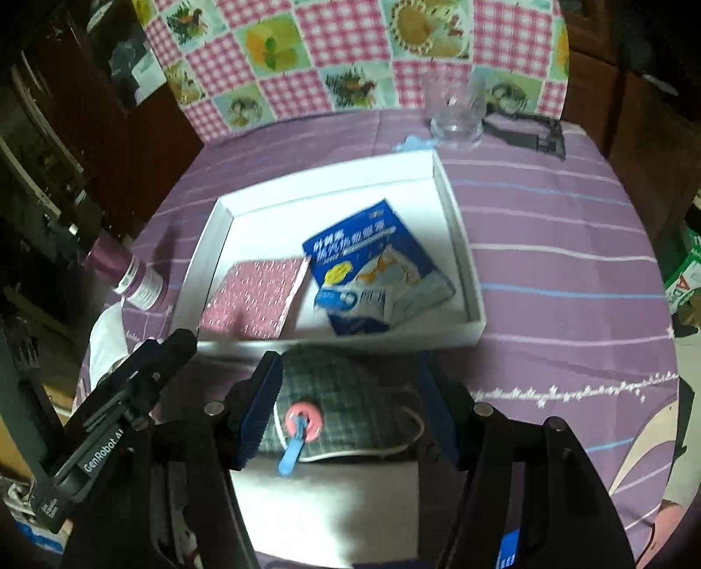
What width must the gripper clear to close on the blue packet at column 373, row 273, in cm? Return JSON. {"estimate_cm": 10.3}
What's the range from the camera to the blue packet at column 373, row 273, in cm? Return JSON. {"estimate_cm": 22.5}
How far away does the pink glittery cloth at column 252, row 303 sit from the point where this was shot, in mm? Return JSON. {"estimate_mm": 217}
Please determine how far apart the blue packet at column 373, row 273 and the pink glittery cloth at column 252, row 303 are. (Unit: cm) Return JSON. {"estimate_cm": 10.5}
